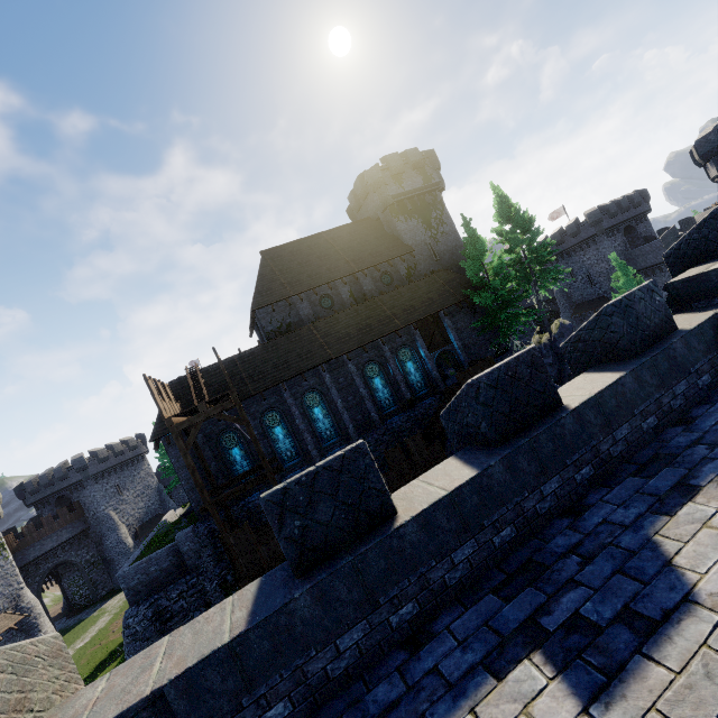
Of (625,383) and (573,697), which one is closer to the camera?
(573,697)

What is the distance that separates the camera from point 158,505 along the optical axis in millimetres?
53688

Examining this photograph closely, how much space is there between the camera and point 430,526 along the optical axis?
4.12 m

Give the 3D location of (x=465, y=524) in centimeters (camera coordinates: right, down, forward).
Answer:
(126, 196, 426)

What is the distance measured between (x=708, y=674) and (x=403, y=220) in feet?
112

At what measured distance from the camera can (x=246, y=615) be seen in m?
3.67

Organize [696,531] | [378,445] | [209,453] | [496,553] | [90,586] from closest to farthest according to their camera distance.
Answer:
[696,531] < [496,553] < [209,453] < [378,445] < [90,586]

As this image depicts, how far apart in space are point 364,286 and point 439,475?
2707 cm

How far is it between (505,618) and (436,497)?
4.20 ft

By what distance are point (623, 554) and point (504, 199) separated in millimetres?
31919

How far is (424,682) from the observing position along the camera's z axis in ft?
10.8

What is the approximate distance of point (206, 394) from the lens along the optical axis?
2184 centimetres

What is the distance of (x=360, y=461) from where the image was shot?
428 centimetres

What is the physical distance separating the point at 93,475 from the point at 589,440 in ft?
189

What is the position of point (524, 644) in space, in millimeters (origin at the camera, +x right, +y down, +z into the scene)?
(1485, 2563, 3223)

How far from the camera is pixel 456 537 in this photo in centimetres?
420

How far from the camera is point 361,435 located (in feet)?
85.0

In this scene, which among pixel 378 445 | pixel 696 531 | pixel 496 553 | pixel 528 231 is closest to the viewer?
pixel 696 531

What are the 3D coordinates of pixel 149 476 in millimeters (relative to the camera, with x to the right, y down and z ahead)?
(-31727, 17777, 54438)

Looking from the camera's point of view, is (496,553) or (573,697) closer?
(573,697)

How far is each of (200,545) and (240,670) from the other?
2107 cm

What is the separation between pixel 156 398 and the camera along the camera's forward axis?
52.5 feet
